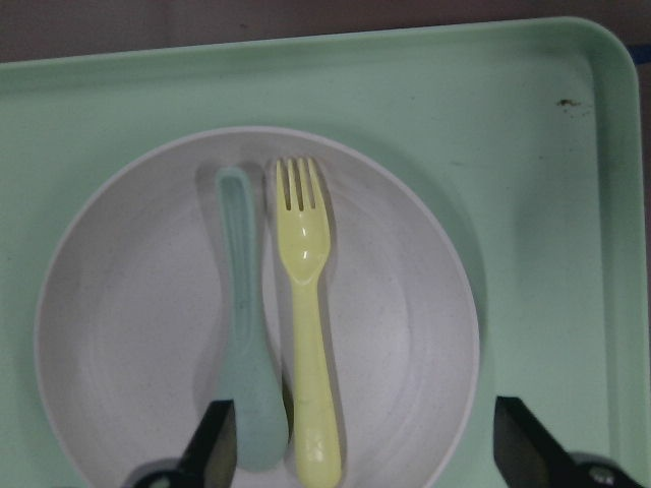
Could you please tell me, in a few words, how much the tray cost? Sorry, I can't tell.
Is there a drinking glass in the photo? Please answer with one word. No
What is the distance between the fork at (308,336) and point (205,72), measured point to point? Around 136mm, point to point.
Is the fork at (308,336) more than 520mm from where the picture was taken? Return a boolean. False
Taking depth into account, what's the distance between point (468,250) and point (466,129)? They're about 59mm apart.
Estimate how far from the lens point (205,72) is. Somewhere near 228mm.
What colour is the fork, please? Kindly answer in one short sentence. The fork is yellow.
